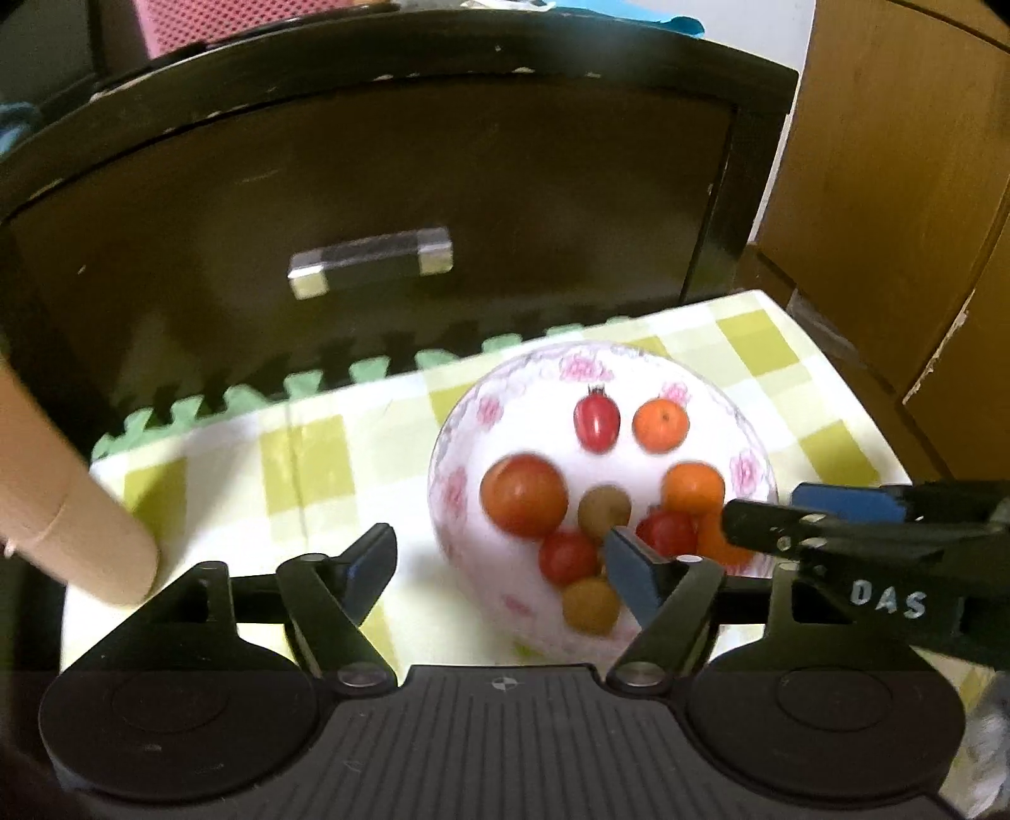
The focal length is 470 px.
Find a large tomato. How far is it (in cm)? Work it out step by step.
Location: (522, 495)
Opposite edges: (494, 465), (557, 528)
Size in the image = √((557 - 494)² + (528 - 465)²) = 89 px
Real size ≈ 4.2 cm
Distance = focal length × real size / size in the image = 470 × 4.2 / 89 = 22.2 cm
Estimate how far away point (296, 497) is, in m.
0.249
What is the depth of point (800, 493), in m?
0.183
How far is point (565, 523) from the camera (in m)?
0.239
